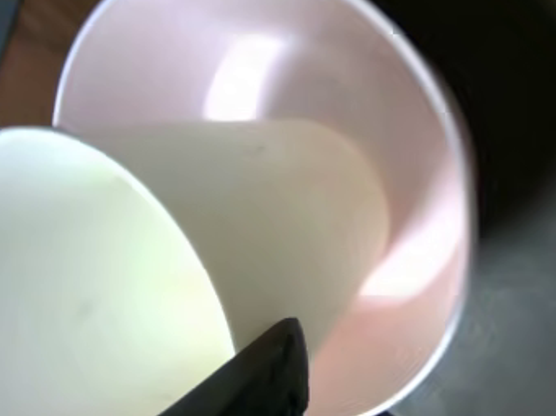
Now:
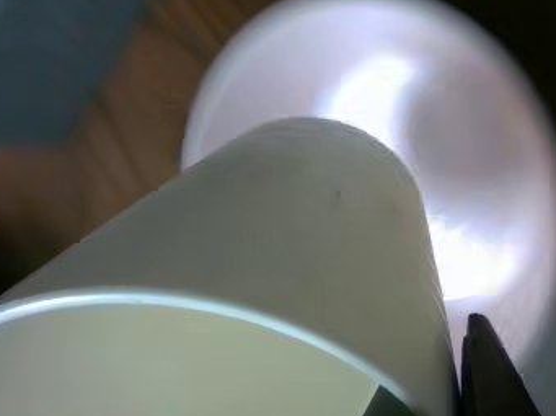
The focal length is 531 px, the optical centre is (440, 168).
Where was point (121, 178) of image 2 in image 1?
hidden
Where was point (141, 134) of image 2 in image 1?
hidden
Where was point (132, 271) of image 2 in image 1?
on the gripper
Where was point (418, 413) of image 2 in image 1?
on the gripper
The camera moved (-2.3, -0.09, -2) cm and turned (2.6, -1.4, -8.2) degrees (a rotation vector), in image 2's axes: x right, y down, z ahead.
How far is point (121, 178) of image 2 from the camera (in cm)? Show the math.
Same point in image 1: hidden, so can't triangulate
Depth ≈ 24.9 cm
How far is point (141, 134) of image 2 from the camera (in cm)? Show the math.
Same point in image 1: hidden, so can't triangulate
Depth ≈ 24.0 cm
